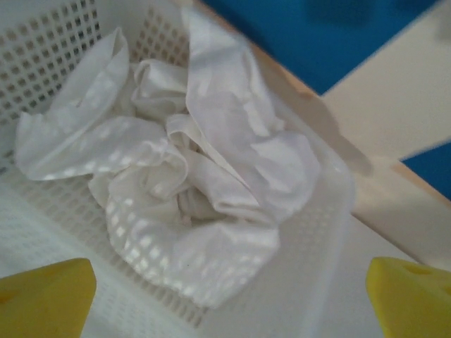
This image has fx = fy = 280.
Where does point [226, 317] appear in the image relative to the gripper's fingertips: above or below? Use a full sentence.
Point [226, 317] appears below the gripper's fingertips in the image.

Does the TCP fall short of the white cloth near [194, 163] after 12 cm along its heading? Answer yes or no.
yes

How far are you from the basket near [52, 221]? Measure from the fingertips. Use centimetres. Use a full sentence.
The distance separating the basket from the fingertips is 22 cm.

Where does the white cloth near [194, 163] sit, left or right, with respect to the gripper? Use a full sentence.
In this image, the white cloth near [194, 163] sits on the gripper's left.

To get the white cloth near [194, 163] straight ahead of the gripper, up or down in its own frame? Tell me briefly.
It's down in the gripper's frame.

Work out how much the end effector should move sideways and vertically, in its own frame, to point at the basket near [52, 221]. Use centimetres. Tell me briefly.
Move 16 cm left and 8 cm down.

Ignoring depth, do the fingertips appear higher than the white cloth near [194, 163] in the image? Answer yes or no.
No.

